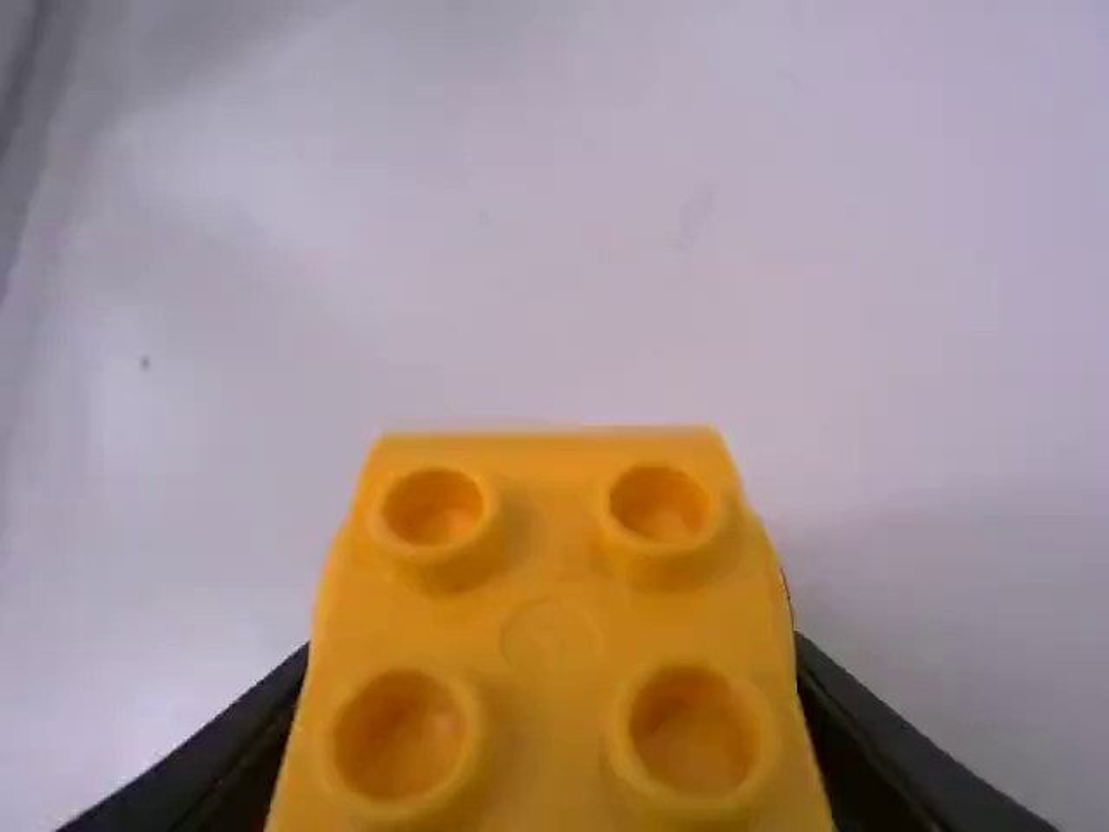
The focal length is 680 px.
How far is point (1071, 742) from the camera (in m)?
0.096
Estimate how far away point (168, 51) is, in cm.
36.6
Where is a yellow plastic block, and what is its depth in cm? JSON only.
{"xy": [553, 624], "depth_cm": 6.5}
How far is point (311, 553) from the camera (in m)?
0.170
